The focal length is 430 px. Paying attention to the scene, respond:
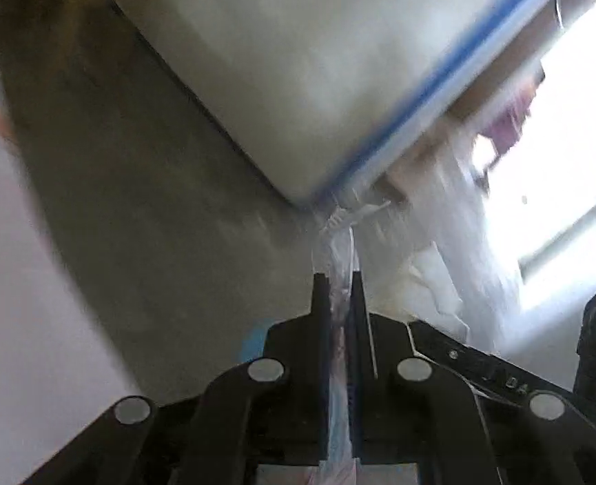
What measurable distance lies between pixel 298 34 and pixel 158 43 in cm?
51.9

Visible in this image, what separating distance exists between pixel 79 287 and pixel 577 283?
1739 millimetres

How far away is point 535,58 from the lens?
1698 mm

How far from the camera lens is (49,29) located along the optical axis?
1.032m

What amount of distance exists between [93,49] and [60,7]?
10.02 inches

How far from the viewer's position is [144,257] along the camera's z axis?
33.74 inches

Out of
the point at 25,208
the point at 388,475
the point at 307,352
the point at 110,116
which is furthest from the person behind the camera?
the point at 110,116

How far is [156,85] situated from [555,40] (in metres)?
1.823

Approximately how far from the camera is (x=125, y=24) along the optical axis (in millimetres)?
1285

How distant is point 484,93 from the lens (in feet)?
6.229

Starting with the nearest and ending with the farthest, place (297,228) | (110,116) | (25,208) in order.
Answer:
(25,208)
(110,116)
(297,228)

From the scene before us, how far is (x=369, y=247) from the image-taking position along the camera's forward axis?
4.522ft

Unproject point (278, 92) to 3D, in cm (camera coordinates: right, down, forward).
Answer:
(-5.9, -41.5, 112.4)

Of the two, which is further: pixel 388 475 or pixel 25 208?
pixel 388 475

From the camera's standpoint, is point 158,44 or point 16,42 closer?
point 16,42

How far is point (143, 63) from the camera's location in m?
1.242

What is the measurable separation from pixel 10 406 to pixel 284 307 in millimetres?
833

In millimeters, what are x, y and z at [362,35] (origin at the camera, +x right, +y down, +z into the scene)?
(161, -524, 977)

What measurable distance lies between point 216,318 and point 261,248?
10.65 inches

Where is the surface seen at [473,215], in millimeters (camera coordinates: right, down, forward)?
(980, -135, 2233)

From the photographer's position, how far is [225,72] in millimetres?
1168

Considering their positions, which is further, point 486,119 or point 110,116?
point 486,119

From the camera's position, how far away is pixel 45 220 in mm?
746
